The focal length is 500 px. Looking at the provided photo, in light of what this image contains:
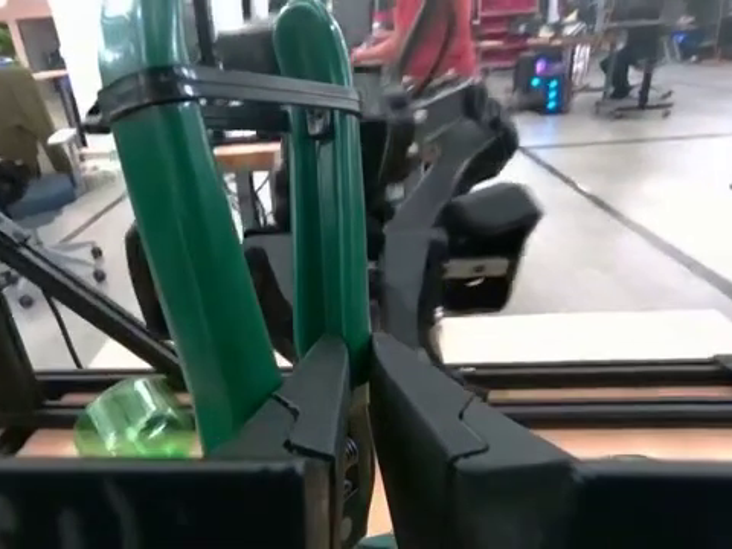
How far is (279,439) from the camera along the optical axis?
62 millimetres

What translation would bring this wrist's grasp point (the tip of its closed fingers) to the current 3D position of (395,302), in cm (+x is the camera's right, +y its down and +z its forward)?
(1.2, -0.7, 9.0)

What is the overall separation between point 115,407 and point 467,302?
0.28 meters

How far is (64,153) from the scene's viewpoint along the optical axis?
256.4 cm

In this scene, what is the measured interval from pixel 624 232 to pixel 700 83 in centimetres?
383.4

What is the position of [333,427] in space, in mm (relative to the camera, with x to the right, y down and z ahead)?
(-5, 20, 66)

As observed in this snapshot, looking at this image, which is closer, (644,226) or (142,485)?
(142,485)

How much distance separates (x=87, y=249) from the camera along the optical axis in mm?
2846

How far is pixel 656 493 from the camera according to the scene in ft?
0.12

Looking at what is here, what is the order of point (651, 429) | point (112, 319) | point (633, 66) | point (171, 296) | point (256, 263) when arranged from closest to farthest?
1. point (171, 296)
2. point (256, 263)
3. point (112, 319)
4. point (651, 429)
5. point (633, 66)

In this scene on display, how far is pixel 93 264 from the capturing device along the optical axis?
2654 millimetres

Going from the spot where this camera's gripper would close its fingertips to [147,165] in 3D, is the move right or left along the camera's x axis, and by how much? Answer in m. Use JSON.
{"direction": "left", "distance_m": 0.036}

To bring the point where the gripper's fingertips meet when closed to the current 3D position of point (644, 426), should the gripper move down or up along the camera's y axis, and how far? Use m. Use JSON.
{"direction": "down", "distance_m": 0.114}

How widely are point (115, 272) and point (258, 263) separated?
9.036ft

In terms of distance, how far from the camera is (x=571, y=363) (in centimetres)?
50.6

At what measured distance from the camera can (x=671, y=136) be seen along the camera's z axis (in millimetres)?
4710

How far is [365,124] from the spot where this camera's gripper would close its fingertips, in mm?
139

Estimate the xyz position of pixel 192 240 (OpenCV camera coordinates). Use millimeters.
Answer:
(-30, -6, 82)

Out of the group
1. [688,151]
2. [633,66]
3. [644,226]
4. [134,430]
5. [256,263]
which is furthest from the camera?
[633,66]

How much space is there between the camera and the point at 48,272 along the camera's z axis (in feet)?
1.28

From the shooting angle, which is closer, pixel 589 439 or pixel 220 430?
pixel 220 430

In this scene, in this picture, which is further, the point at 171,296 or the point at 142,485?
the point at 171,296

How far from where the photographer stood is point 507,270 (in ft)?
0.84

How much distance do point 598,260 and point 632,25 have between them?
3.71 metres

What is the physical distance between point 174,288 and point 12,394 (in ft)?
1.60

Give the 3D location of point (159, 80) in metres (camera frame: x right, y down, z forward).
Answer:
(-0.034, -0.032, 0.079)

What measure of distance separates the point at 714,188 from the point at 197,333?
4167 mm
